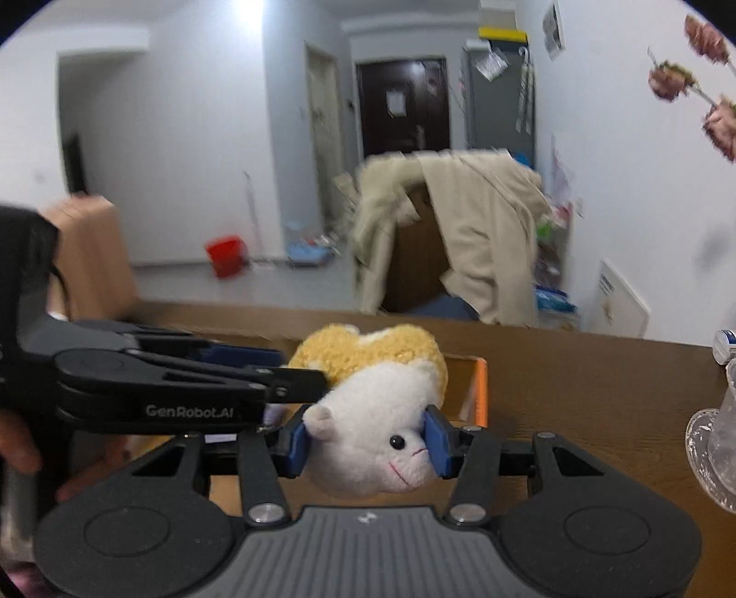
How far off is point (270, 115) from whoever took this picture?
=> Around 85.2 inches.
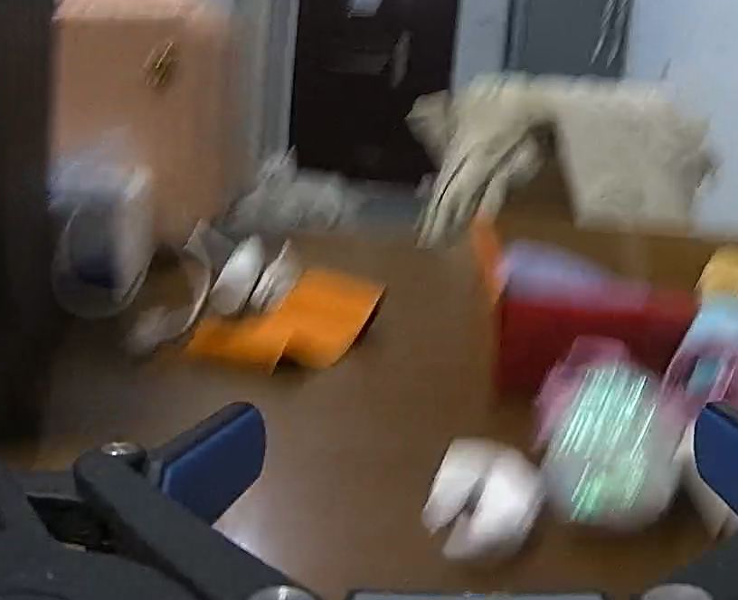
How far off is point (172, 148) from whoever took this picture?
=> Around 22.6 inches.
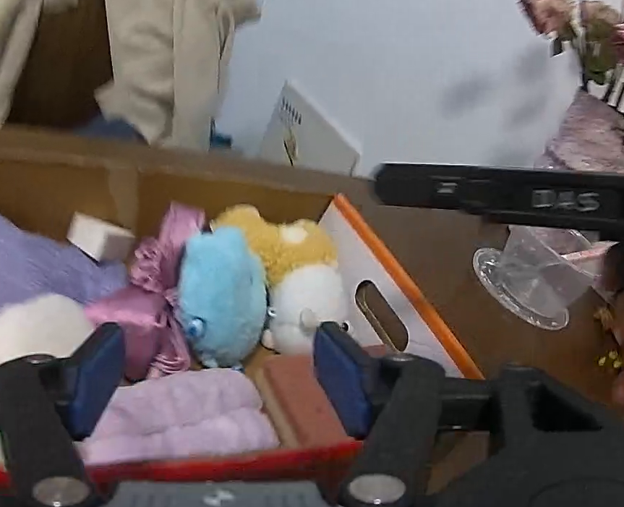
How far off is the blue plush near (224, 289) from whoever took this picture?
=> Around 12.4 inches.
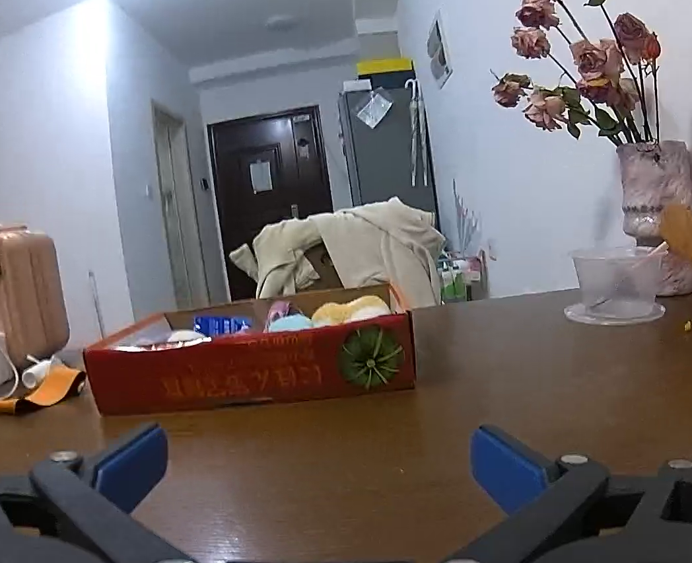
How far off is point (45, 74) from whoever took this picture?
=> Around 104.6 inches.
